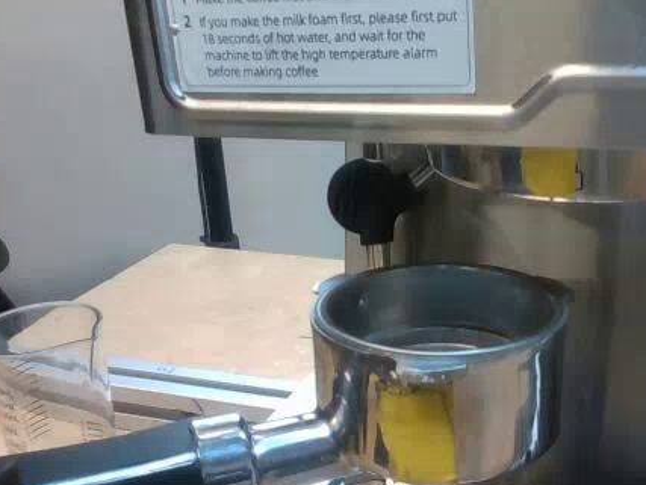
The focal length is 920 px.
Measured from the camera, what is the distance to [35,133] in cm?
137.4

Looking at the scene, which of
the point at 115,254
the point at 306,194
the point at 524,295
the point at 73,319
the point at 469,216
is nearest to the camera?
the point at 524,295

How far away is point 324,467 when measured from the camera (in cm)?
21.1

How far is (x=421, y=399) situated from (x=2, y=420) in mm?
280

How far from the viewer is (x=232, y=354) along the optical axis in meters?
0.634

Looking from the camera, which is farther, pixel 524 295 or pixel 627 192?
pixel 524 295

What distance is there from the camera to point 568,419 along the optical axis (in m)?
0.333

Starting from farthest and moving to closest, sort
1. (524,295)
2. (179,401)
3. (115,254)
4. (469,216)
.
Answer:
1. (115,254)
2. (179,401)
3. (469,216)
4. (524,295)

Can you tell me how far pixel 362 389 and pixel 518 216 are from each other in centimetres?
13.8

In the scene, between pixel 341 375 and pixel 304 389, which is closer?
pixel 341 375

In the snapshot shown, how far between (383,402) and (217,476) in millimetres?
40

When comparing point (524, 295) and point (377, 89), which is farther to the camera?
point (524, 295)

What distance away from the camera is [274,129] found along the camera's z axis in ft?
0.719

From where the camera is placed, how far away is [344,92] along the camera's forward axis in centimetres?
20.8

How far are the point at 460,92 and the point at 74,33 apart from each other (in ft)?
3.853

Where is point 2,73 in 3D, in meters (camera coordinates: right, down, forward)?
(-0.448, -0.236, 1.356)

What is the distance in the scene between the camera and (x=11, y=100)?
1.369 metres

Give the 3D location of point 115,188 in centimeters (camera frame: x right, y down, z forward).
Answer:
(-29.5, -7.7, 135.5)

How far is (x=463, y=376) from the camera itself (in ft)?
0.634

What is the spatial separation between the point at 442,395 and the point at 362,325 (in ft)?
0.171

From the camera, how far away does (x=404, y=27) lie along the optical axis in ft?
0.647

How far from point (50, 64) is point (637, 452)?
115.3 centimetres

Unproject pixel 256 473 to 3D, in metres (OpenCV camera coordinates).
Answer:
(-0.015, 0.052, 0.205)
